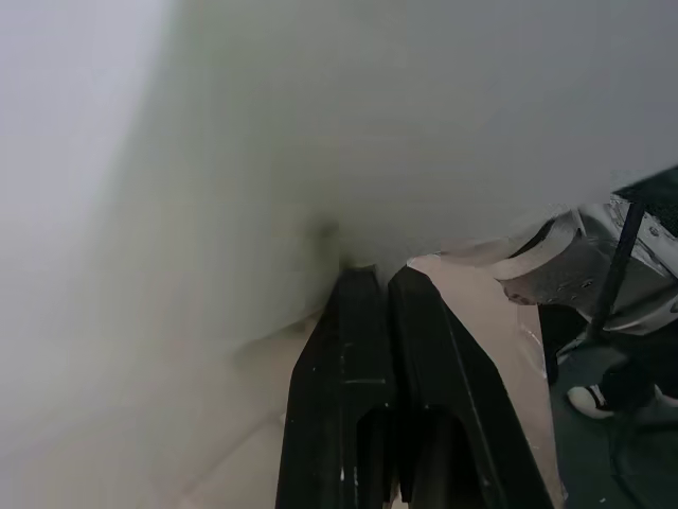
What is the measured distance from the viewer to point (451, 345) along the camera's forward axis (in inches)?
2.52

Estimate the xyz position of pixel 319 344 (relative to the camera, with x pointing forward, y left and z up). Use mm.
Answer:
(66, 3, -14)

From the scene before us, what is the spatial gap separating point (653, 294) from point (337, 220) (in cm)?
20.8

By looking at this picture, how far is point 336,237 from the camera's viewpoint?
0.08 meters

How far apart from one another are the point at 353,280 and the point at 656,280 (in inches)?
8.10

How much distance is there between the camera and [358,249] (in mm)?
81

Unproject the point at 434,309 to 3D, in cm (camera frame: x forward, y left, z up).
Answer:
(7.0, -1.6, -0.9)

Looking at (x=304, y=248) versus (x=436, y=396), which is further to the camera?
(x=304, y=248)

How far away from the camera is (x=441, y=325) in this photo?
0.07 metres

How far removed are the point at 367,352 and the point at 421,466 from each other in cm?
1.7

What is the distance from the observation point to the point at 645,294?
0.652ft

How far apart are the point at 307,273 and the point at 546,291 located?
0.532 ft

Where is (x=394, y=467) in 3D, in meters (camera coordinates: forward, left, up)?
(0.060, -0.008, -0.030)

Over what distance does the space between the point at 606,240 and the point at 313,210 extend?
0.17 metres

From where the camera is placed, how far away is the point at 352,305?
0.07 metres

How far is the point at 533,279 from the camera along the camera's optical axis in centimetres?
20.5

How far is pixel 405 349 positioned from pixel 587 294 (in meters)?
0.17

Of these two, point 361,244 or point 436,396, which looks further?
point 361,244

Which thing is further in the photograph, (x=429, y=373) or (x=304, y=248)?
(x=304, y=248)

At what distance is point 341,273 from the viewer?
79mm

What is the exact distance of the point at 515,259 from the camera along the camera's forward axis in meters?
0.20
